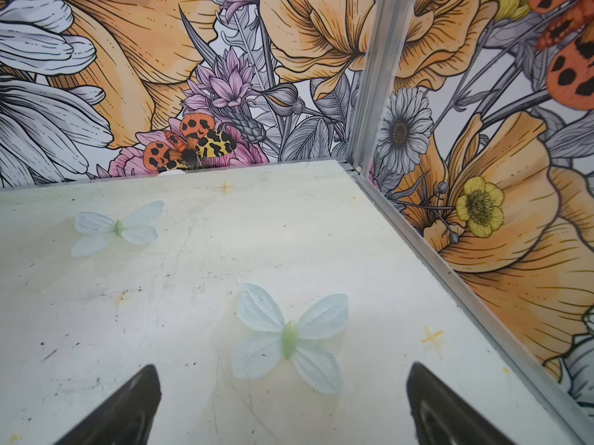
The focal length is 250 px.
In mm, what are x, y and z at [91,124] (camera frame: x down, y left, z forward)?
(-134, 302, 354)

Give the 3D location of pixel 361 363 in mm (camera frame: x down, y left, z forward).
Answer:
(105, -50, 196)

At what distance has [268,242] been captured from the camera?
290 millimetres

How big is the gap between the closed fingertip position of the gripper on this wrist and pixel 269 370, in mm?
109

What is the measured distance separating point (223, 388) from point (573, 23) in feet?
1.244

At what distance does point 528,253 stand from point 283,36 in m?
0.390

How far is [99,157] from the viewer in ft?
1.253

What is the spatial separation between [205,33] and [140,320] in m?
0.344

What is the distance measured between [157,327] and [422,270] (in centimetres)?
26.6

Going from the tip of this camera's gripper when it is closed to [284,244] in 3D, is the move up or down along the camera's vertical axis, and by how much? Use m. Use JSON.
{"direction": "up", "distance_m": 0.030}

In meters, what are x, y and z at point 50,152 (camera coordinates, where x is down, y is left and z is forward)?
(-0.098, 0.370, 0.357)

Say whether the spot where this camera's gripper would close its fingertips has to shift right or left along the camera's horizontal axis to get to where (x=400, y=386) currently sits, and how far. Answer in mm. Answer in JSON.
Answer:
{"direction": "right", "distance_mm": 84}

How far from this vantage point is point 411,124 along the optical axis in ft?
1.286

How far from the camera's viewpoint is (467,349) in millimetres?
213

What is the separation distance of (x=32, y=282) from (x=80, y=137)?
22.9 cm

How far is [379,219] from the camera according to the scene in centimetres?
33.7

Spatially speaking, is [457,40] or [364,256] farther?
[457,40]

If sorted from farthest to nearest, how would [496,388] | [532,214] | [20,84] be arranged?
1. [20,84]
2. [532,214]
3. [496,388]

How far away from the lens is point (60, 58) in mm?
306

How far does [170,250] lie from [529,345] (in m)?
0.390

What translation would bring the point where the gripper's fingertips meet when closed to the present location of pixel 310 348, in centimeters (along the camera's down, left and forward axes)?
(4.2, -1.7, 11.0)

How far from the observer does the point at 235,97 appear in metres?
0.396

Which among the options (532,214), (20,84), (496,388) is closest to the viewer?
(496,388)

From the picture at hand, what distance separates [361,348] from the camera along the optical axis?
0.205 m

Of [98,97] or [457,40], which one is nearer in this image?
[457,40]

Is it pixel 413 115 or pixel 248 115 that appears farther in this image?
pixel 248 115

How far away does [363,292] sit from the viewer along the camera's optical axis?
9.76 inches
